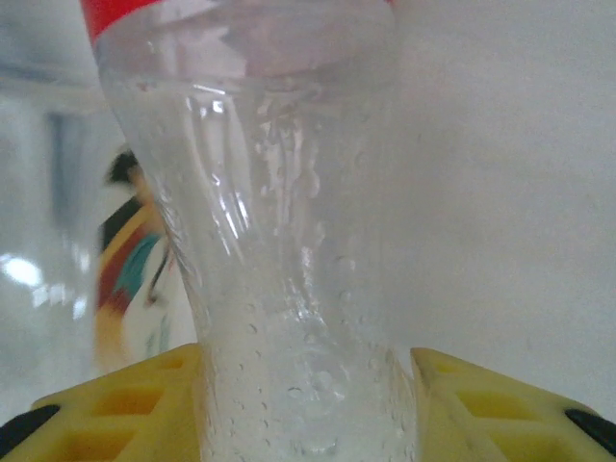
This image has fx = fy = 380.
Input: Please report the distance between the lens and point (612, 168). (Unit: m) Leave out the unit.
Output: 0.110
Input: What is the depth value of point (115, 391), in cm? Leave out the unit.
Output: 7.1
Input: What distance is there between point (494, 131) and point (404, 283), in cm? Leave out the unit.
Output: 5.7
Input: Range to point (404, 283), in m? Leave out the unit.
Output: 0.133
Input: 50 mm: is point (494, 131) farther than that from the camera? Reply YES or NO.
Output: YES.
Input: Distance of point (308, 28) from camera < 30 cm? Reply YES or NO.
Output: YES.
